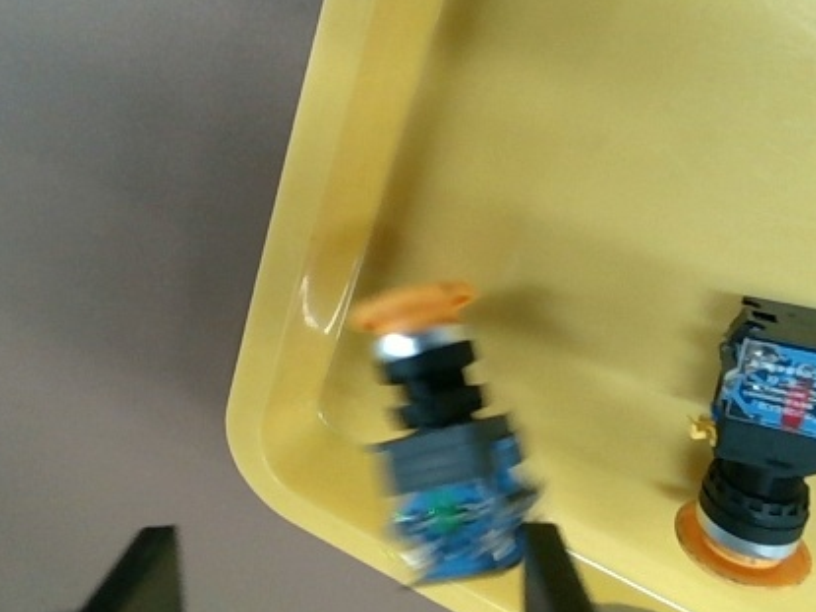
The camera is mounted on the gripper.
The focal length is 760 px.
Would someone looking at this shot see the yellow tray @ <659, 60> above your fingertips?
Yes.

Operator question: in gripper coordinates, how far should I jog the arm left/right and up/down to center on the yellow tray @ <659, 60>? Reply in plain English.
The gripper should go 8.0 centimeters to the right and 11.2 centimeters up.

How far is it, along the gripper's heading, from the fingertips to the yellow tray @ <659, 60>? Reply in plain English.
That'd be 5.0 centimeters.

